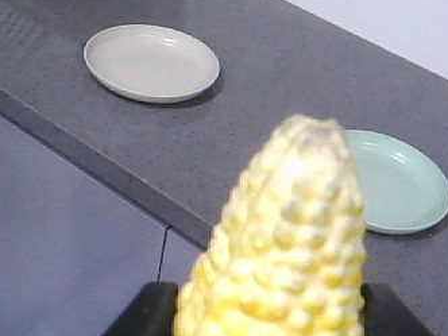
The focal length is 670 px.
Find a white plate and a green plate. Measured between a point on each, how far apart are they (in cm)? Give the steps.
White plate: pixel (157, 65), depth ≈ 101.2 cm
Green plate: pixel (406, 188), depth ≈ 90.4 cm
Gap across the image ≈ 39.8 cm
Depth gap = 101.2 − 90.4 = 10.8 cm
Straight-line distance = √(gap across the image² + depth gap²) = √(39.8² + 10.8²) = 41.2 cm
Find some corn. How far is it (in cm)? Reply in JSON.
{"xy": [267, 325], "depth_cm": 10.1}
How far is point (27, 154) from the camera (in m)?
0.95
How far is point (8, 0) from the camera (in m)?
1.08
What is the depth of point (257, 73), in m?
1.06
